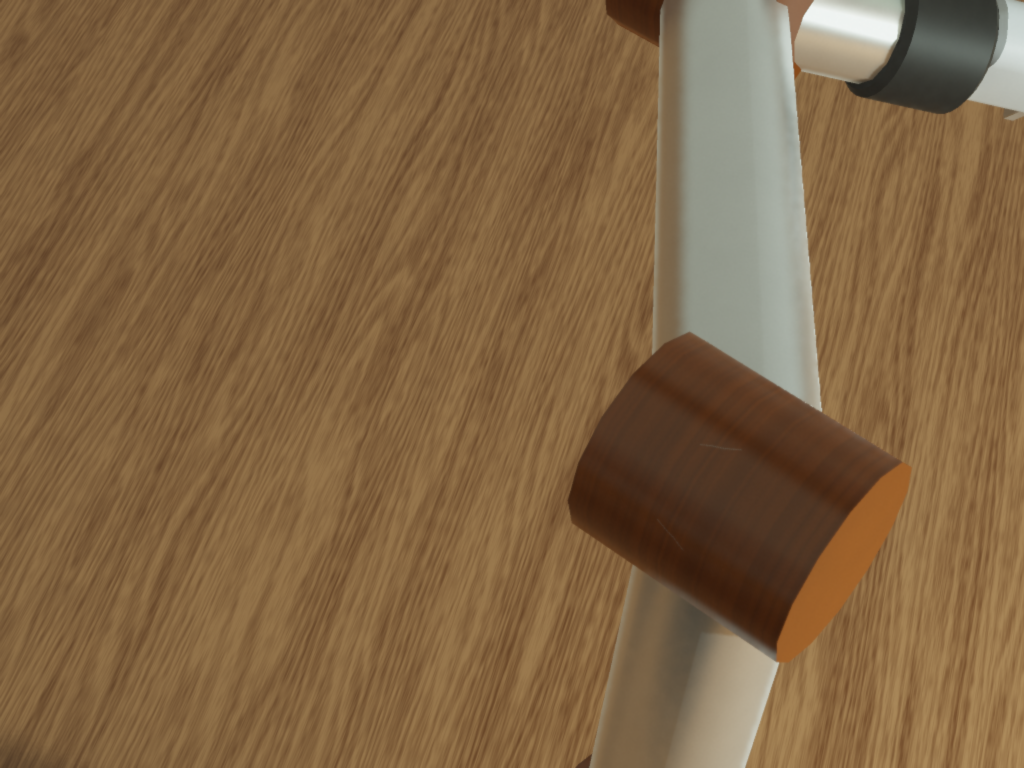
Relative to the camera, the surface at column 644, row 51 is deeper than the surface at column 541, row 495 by 24 cm.
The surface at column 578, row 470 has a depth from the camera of 53 cm.
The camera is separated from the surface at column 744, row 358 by 55 cm.
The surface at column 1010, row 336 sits 114 cm from the camera.
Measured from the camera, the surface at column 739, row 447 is 52 cm away.
